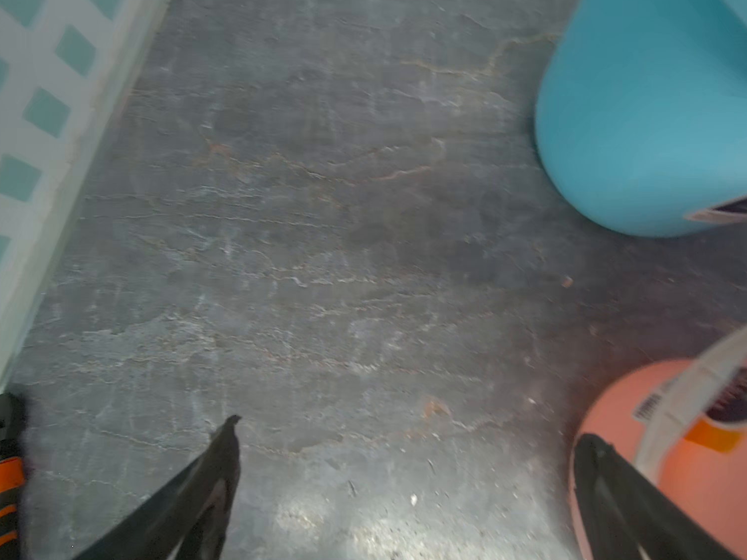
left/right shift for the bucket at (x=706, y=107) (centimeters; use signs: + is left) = -13.1
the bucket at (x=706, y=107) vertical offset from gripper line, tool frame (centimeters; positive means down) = -8.3
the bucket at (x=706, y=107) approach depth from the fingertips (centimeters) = 9.7
